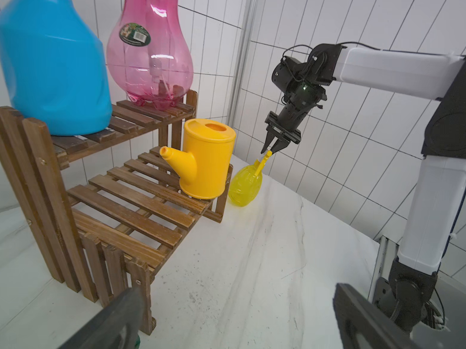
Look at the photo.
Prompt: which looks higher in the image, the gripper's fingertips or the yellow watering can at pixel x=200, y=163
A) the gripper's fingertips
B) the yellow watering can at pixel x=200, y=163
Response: B

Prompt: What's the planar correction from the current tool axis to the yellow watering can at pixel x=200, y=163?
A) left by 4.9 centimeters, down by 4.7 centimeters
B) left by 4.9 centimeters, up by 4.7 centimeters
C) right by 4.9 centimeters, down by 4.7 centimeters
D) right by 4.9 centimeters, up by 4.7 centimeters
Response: A

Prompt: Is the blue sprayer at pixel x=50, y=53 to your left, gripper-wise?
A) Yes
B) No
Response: A

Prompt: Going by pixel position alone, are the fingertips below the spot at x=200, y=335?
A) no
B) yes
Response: A

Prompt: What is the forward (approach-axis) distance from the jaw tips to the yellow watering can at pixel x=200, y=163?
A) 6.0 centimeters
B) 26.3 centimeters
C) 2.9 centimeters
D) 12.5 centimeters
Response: B

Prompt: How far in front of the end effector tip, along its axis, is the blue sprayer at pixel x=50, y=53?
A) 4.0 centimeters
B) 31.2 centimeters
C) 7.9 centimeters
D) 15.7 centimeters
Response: D

